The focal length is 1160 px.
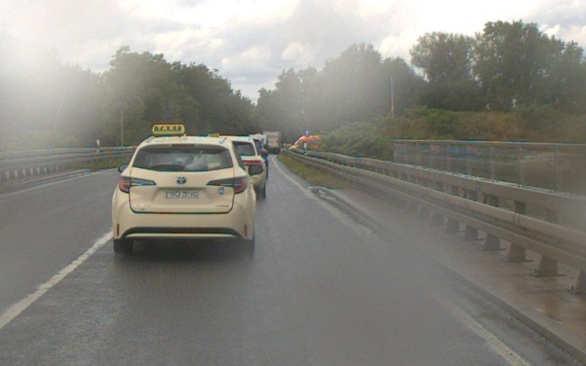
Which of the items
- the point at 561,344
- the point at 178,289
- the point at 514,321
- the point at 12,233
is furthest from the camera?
the point at 12,233

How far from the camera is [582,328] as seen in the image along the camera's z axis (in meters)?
8.75

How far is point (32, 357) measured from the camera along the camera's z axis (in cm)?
784

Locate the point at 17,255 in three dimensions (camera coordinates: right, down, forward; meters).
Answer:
(-3.46, 0.86, 14.53)

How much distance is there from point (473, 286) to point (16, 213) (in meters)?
12.0

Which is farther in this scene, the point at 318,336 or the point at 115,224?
the point at 115,224

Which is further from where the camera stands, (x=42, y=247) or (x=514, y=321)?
(x=42, y=247)

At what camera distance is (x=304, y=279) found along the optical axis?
1209cm

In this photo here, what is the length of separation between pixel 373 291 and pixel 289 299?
1000mm

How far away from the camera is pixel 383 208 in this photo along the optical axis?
72.9ft

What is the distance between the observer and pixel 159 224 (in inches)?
527

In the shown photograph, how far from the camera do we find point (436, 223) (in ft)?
60.3

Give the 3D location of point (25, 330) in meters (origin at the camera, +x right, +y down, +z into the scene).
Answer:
(-2.02, 1.06, 8.77)

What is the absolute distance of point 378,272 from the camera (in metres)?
12.8

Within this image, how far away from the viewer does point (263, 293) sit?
11.0 metres

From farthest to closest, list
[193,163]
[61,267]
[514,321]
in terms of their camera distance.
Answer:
[193,163] > [61,267] > [514,321]

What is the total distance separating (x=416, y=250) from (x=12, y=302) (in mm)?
6383

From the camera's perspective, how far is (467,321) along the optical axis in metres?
9.39

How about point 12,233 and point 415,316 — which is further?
point 12,233

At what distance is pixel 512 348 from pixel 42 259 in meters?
7.07

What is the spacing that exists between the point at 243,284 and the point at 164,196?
2.29 metres

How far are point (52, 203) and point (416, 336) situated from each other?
1754cm

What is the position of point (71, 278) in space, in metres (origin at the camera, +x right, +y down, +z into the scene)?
(-2.33, 0.96, 12.20)
